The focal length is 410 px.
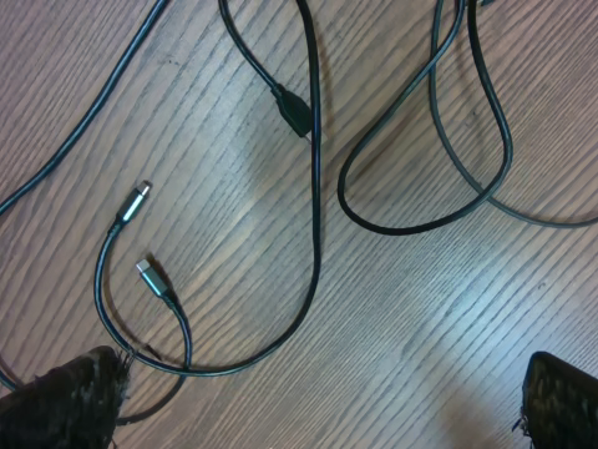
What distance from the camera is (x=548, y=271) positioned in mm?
297

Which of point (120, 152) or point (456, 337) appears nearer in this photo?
point (120, 152)

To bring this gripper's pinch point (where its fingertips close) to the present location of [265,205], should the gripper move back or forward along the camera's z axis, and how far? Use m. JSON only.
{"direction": "forward", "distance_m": 0.194}

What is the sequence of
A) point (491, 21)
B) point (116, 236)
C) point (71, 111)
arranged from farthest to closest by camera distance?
point (116, 236) → point (71, 111) → point (491, 21)

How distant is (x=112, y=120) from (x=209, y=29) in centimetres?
8.8

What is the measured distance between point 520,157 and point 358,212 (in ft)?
0.399

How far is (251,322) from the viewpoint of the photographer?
0.313m

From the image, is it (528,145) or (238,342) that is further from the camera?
(238,342)

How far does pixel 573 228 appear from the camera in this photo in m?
0.287

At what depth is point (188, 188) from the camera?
28.7 centimetres

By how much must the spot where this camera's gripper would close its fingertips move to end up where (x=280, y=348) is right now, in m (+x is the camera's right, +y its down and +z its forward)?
(-0.021, 0.063, 0.224)

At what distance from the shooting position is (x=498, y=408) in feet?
1.083

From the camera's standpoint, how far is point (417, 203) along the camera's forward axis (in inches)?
11.25

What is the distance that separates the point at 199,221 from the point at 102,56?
0.121m

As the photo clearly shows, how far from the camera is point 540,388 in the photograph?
0.280 feet

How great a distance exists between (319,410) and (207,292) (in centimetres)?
13.6

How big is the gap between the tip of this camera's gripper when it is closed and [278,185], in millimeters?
201

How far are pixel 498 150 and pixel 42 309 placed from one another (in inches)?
13.86

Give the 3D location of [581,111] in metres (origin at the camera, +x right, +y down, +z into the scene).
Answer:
(0.197, -0.079, 0.265)

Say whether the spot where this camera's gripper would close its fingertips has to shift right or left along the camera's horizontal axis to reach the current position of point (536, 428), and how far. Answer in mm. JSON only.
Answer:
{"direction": "right", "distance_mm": 46}

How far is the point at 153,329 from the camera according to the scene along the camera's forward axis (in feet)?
1.036

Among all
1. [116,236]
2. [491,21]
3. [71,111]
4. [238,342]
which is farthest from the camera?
[238,342]

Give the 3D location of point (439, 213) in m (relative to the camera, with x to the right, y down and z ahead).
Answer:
(0.103, -0.008, 0.287)

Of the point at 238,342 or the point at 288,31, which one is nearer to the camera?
the point at 288,31

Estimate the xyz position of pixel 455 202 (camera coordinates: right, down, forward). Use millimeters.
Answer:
(114, -16, 285)

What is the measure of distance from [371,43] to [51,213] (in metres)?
0.248

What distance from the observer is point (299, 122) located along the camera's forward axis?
26.7cm
